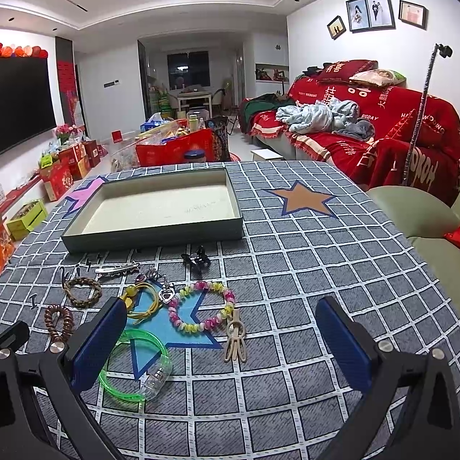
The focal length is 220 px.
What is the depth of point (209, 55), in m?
4.275
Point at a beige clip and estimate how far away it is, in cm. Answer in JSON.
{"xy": [235, 349], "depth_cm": 19.0}
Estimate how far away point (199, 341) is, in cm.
19.9
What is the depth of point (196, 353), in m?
0.188
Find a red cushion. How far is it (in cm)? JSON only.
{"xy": [340, 71], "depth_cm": 144.0}
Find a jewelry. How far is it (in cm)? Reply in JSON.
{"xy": [223, 314], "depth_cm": 21.4}
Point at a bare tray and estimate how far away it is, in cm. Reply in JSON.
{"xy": [188, 206], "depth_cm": 40.2}
